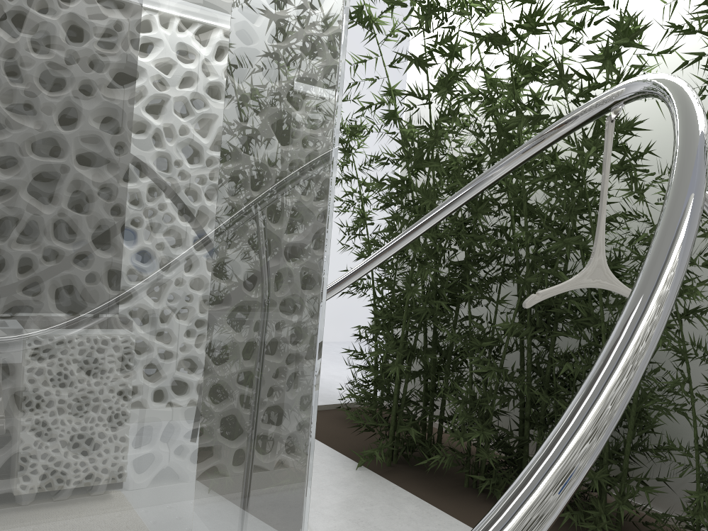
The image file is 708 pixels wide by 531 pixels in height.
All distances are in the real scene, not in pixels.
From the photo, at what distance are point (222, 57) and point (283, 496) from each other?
111 cm

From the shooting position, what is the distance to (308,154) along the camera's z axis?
1616 mm

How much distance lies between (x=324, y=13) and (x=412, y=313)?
3228 millimetres

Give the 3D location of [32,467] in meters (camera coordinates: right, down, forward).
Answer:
(-0.66, 0.42, 1.30)

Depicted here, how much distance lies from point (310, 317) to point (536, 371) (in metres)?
2.92

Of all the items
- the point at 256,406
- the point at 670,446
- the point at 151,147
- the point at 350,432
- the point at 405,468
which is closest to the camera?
the point at 151,147

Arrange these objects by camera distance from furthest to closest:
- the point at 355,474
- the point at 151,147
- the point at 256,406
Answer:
the point at 355,474
the point at 256,406
the point at 151,147

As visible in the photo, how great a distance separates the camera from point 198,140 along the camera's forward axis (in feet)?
4.76

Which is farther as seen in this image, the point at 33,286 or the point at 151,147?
the point at 151,147

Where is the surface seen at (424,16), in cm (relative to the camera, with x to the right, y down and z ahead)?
(41, -145, 367)

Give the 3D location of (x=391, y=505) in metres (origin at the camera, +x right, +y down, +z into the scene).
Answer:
(0.22, 1.38, 3.63)

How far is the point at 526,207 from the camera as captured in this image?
388cm

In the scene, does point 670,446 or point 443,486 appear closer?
point 670,446

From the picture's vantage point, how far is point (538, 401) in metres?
3.80

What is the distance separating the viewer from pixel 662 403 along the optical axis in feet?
10.5

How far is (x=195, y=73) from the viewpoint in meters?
1.44

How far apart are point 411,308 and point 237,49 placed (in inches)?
122

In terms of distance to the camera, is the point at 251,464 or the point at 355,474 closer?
the point at 251,464

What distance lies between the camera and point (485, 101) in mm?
4097

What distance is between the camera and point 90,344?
1345 mm

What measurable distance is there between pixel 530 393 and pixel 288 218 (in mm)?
2786

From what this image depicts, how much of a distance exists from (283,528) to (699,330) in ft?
10.1

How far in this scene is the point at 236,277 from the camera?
1524 mm
